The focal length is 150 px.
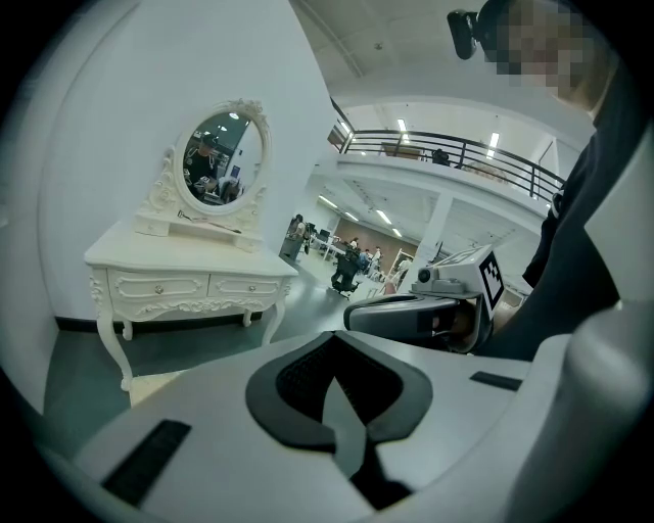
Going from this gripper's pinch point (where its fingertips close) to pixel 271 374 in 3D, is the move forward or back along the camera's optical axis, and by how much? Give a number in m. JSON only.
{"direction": "back", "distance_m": 0.051}

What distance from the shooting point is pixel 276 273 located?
76.6 centimetres

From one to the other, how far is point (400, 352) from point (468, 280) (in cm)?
12.4

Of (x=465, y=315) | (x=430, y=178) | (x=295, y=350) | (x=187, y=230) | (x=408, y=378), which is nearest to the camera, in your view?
(x=408, y=378)

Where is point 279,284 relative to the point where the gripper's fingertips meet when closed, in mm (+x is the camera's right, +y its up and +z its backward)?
(-280, -82, -715)

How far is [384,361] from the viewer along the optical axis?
2.68 inches

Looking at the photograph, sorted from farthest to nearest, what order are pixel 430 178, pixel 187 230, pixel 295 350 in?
1. pixel 430 178
2. pixel 187 230
3. pixel 295 350

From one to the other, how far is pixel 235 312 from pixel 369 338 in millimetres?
1429

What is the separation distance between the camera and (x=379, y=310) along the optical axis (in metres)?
0.130

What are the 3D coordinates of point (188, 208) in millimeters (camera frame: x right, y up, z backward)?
(-735, 270, -622)

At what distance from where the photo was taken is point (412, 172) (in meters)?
2.147

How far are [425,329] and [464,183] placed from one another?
8.874ft

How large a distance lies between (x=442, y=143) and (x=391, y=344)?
3566 mm

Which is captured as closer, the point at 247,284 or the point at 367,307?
the point at 367,307

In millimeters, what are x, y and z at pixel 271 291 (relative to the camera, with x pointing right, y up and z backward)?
(-312, -172, -800)

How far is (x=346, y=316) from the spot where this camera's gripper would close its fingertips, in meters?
0.036

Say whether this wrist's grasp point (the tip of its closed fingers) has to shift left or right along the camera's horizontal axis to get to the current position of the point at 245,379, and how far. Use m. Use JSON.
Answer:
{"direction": "left", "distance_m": 0.044}

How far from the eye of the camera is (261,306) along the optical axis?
0.784 metres

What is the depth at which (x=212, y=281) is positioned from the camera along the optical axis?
55.3 centimetres

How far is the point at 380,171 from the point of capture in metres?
2.499

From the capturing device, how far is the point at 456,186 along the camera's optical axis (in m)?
1.751

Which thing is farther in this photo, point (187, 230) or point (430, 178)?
point (430, 178)

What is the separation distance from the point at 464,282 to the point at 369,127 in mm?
3991

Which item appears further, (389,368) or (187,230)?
(187,230)

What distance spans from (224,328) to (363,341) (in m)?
1.392

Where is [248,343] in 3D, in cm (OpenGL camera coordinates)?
(-62.8, -66.0, -104.8)

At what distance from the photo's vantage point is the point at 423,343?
0.408 ft
